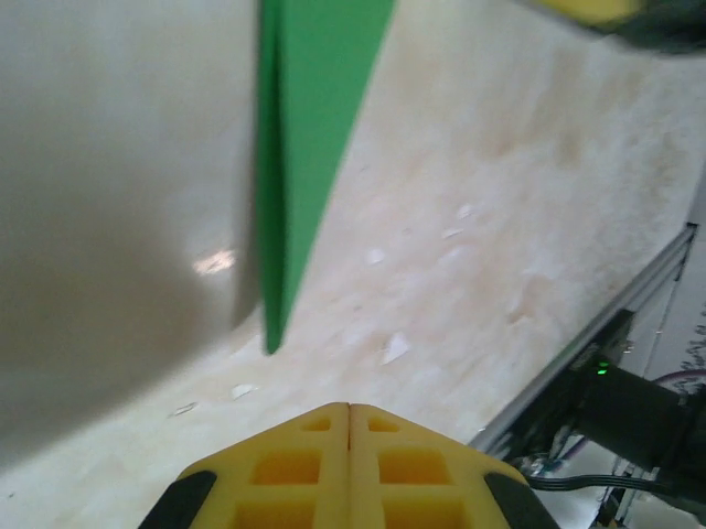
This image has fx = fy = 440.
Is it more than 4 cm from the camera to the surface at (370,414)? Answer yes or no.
yes
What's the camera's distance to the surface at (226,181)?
~9.4 cm
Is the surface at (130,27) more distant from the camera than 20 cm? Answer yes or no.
no
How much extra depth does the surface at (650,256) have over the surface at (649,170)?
~9.1 cm
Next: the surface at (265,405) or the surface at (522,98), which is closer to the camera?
the surface at (265,405)
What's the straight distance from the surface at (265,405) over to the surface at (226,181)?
~6.5 cm
